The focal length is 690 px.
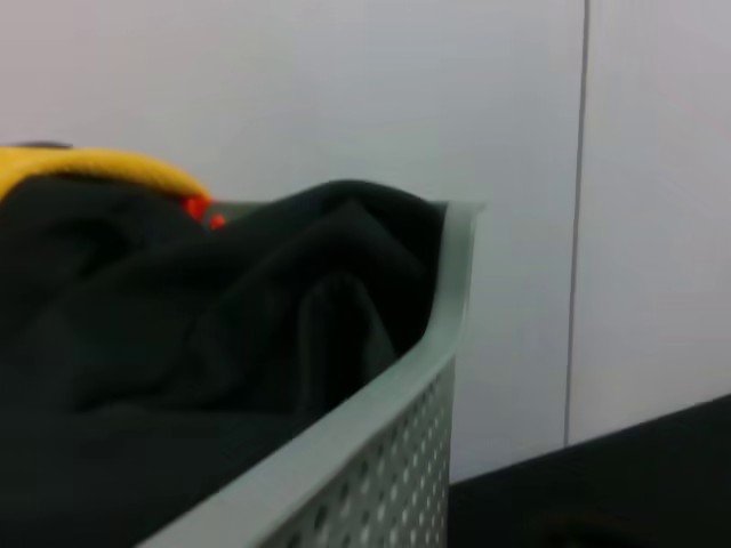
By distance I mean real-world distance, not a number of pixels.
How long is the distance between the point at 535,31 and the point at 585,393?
306mm

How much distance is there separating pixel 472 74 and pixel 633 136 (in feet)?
0.538

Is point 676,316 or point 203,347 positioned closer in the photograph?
point 203,347

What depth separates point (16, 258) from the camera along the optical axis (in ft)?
0.780

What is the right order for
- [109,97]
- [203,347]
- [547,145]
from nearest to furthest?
[203,347] → [109,97] → [547,145]

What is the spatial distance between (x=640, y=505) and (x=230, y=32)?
0.462 meters

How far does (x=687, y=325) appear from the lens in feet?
2.152

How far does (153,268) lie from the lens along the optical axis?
0.728 ft

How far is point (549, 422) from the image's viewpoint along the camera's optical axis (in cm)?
60.0

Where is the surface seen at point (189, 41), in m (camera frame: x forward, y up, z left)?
(0.422, 0.142, 0.102)

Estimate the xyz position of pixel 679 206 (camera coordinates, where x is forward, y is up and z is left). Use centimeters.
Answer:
(62.2, 6.3, -28.4)

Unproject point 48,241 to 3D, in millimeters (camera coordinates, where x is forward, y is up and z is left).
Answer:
(245, 13, 108)

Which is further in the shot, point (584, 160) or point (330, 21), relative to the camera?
point (584, 160)

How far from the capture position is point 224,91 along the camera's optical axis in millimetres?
435

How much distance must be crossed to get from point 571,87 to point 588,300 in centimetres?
17.7

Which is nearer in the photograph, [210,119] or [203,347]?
[203,347]

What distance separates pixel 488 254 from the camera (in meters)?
0.543

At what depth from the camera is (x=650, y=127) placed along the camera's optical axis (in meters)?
0.586

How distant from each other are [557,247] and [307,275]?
39.9cm

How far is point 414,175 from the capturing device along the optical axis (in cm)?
50.3

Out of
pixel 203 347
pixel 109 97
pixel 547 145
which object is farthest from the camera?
pixel 547 145

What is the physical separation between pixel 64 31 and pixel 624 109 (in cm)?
41.8

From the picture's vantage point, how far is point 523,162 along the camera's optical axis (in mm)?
541
